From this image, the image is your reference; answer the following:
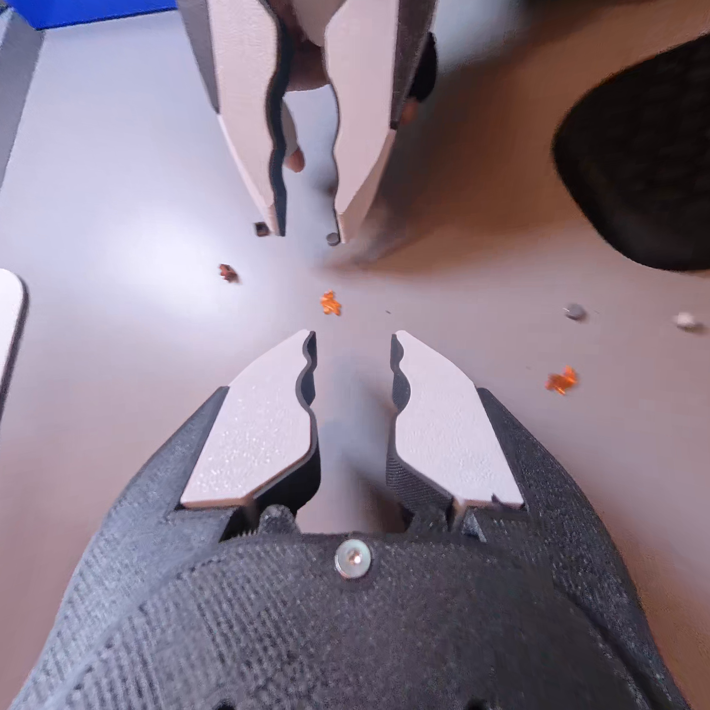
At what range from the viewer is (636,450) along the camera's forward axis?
0.14 meters

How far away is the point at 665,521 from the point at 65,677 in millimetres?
207

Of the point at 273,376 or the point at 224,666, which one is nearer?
the point at 224,666

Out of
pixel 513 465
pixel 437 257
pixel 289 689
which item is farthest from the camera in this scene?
pixel 437 257

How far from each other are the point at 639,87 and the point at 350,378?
227 millimetres

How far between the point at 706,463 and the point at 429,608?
0.18 m

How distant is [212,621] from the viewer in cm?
4.3

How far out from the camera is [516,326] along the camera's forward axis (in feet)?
0.54

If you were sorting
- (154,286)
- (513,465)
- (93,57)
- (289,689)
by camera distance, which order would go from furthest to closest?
(93,57) > (154,286) > (513,465) > (289,689)

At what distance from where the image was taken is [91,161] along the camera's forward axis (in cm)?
23.1

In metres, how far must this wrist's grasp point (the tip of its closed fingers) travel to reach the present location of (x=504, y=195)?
0.13

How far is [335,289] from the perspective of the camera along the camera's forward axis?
182mm

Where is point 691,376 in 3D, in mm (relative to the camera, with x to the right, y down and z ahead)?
(166, 11, 147)

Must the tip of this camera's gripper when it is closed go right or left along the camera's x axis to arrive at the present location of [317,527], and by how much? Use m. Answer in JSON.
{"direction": "left", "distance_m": 0.019}

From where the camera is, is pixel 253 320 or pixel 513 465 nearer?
pixel 513 465

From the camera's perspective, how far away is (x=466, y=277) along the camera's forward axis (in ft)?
0.57

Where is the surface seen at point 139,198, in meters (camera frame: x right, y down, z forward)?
(-0.157, -0.114, 0.217)

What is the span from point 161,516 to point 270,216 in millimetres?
141

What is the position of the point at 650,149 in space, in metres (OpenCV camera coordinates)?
(0.155, -0.108, 0.156)

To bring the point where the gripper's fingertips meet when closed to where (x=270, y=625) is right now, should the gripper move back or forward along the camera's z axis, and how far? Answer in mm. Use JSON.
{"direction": "back", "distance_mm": 102}

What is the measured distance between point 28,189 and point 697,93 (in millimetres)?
444

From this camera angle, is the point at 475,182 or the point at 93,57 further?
the point at 93,57

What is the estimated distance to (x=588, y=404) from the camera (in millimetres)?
150

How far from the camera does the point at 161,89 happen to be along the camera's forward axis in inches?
9.43

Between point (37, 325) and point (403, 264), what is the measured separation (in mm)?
249

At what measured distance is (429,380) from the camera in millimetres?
97

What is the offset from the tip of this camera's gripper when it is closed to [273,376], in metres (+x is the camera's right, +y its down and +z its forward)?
(-0.026, 0.016, -0.046)
